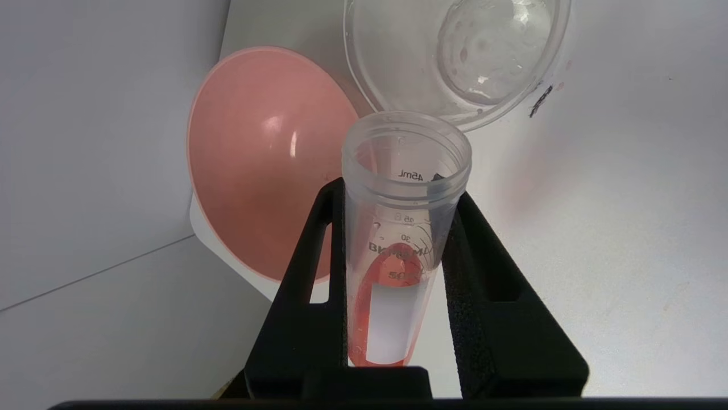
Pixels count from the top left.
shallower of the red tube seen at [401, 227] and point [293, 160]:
The red tube seen at [401, 227]
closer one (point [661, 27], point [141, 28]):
Point [661, 27]
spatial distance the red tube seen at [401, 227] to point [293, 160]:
21.1 cm
